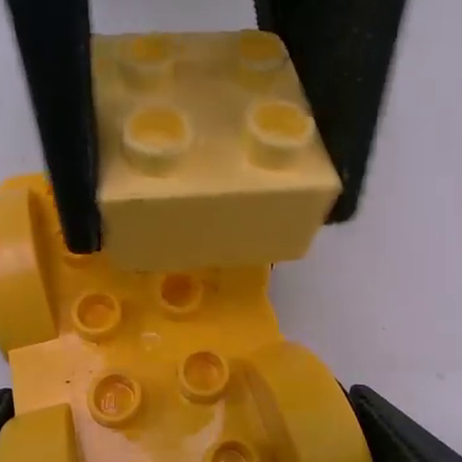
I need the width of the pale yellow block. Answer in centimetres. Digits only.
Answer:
3.0
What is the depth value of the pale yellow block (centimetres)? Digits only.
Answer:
6.3
